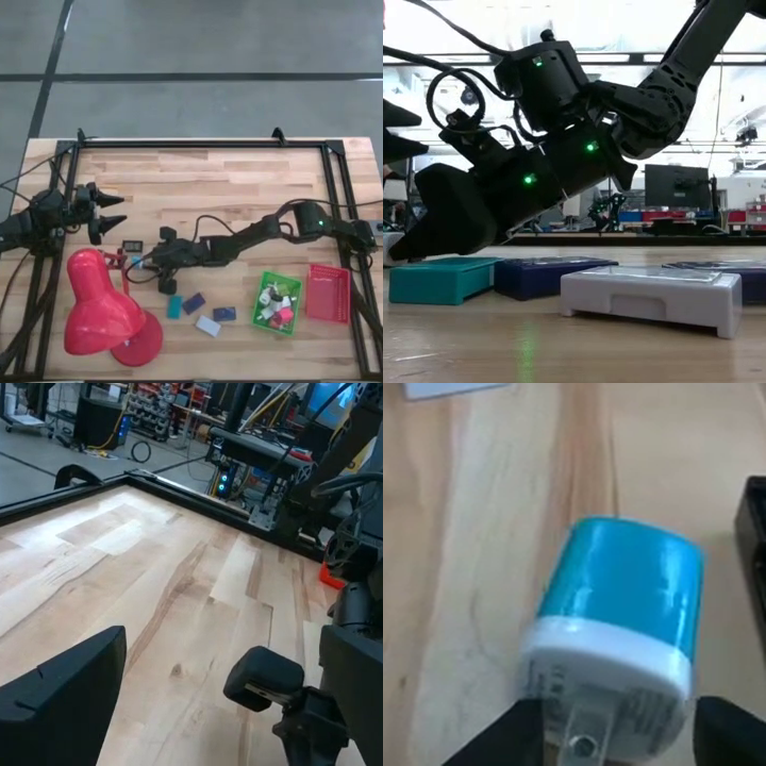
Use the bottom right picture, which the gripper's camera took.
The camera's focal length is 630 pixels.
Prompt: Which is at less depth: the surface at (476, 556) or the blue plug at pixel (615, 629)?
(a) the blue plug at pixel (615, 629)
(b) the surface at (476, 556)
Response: (a) the blue plug at pixel (615, 629)

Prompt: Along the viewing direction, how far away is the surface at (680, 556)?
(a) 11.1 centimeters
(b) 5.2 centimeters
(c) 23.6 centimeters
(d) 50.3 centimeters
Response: (a) 11.1 centimeters

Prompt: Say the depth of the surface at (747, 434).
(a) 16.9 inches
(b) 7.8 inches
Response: (b) 7.8 inches

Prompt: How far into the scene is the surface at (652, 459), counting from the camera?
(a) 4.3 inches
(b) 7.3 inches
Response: (b) 7.3 inches

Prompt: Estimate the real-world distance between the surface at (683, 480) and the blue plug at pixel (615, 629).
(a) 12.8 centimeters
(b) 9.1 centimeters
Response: (b) 9.1 centimeters

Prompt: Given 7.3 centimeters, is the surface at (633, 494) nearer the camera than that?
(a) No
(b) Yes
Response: (a) No

